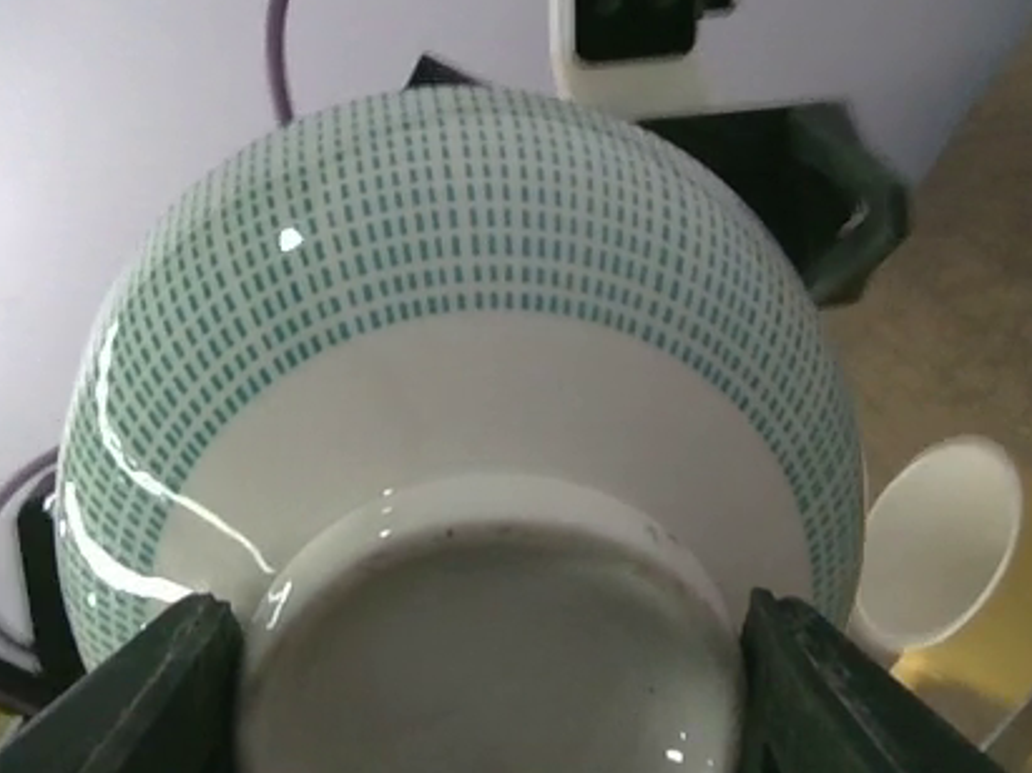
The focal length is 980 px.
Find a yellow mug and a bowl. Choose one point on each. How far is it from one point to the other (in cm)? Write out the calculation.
Yellow mug: at (952, 550), depth: about 38.0 cm
Bowl: at (458, 387), depth: about 9.5 cm
Offset in the image plane: about 20.8 cm
Depth offset = 38.0 - 9.5 = 28.5 cm
Total distance = sqrt(offset in the image plane^2 + depth offset^2) = sqrt(20.8^2 + 28.5^2) = 35.3 cm
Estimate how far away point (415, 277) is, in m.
0.098
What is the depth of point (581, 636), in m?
0.087
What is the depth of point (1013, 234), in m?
0.562
